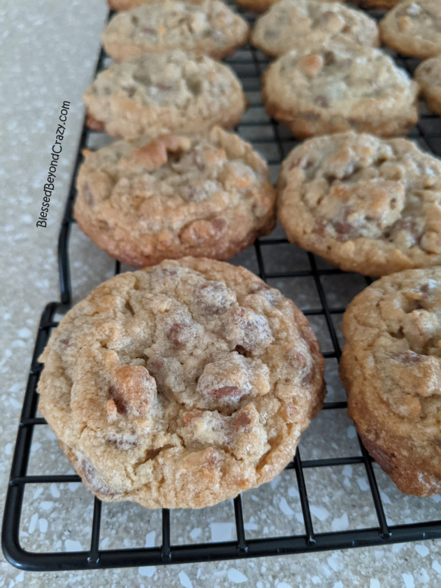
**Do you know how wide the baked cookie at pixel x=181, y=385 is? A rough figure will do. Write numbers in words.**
eight centimetres

